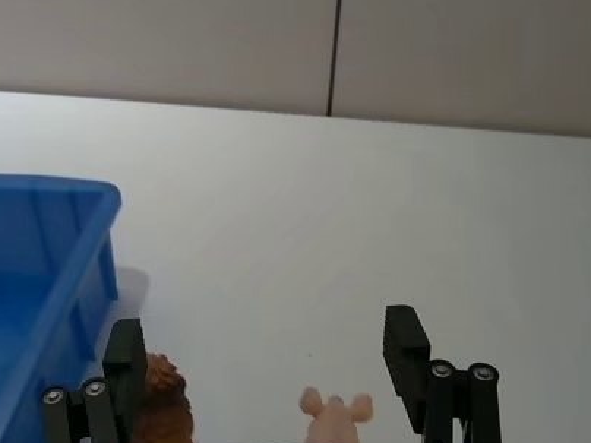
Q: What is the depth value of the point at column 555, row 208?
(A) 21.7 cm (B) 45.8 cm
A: B
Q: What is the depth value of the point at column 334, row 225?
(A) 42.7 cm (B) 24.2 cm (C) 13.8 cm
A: A
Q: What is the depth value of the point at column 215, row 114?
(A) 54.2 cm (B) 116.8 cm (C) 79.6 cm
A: A
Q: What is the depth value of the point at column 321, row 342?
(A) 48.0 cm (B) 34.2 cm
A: B
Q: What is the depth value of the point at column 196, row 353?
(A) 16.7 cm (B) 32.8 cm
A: B
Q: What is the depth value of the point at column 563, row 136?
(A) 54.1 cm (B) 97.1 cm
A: A
